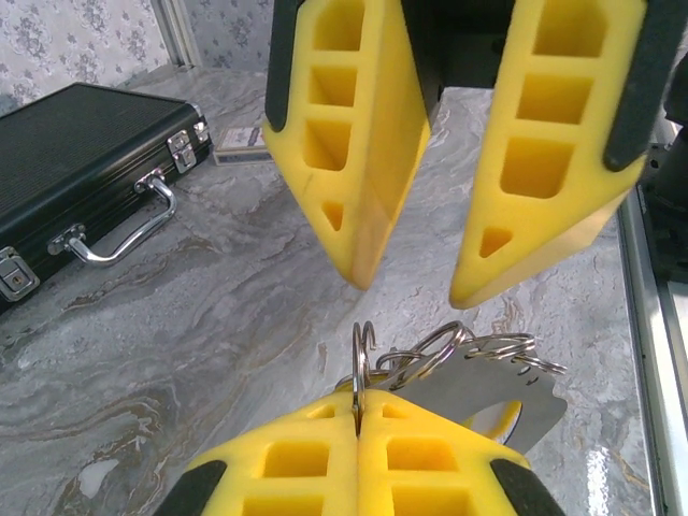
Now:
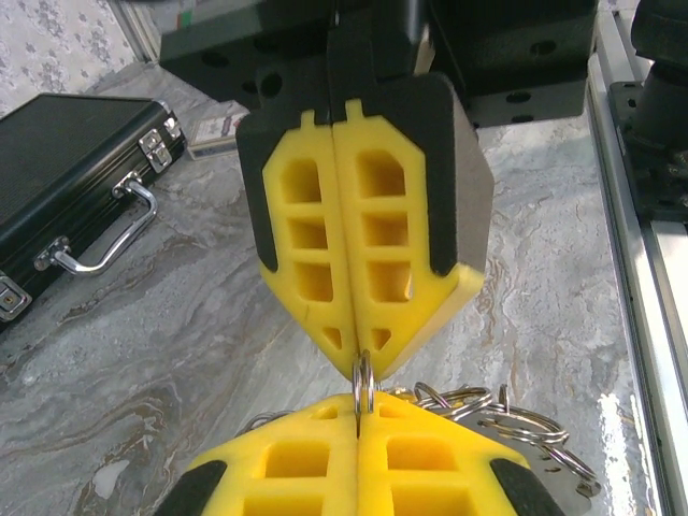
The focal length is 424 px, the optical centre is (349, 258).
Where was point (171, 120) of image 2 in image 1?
[201, 124]
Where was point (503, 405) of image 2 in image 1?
hidden
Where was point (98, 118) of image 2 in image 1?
[130, 113]
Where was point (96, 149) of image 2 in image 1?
[125, 143]
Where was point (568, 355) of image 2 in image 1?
[578, 406]
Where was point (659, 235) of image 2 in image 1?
[675, 297]
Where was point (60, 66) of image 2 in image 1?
[97, 59]
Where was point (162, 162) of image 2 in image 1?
[187, 164]
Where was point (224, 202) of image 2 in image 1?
[243, 210]
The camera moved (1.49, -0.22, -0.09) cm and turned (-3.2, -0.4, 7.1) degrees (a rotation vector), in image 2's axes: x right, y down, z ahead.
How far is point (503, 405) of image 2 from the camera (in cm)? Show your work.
Same point in image 1: hidden, so can't triangulate
Depth by eye ≈ 23.2 cm
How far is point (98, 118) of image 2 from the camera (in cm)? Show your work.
Same point in image 1: (130, 113)
Lens distortion: small
With the camera's turn undone = (130, 113) rotated by (3.2, 0.4, -7.1) degrees = (112, 115)
Disparity in x = 112 − 98 = 14 px
Pixels from centre = 112 − 349 = -237 px
Depth = (focal length × move right − pixels from centre × move ahead) / disparity = (424 × 1.49 − (-237) × (-0.09)) / 14 = (631.76 − 21.33) / 14 = 610.43 / 14 = 43.6 cm
